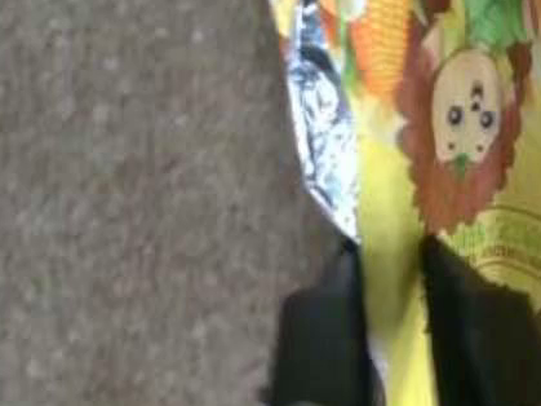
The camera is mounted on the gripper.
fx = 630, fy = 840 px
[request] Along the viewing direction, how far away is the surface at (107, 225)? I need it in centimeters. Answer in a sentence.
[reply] The surface at (107, 225) is at a depth of 13.2 cm.
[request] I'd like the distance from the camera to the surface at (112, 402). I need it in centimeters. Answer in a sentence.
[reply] In camera coordinates, the surface at (112, 402) has a depth of 13.2 cm.
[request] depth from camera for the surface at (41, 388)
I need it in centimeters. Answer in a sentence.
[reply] The surface at (41, 388) has a depth from the camera of 13.1 cm.
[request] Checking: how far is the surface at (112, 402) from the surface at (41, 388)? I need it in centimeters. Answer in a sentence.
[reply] The distance from the surface at (112, 402) to the surface at (41, 388) is 1.4 cm.
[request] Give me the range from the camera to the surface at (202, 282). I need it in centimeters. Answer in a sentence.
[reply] The depth of the surface at (202, 282) is 13.4 cm.
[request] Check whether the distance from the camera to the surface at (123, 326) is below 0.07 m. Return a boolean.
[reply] False
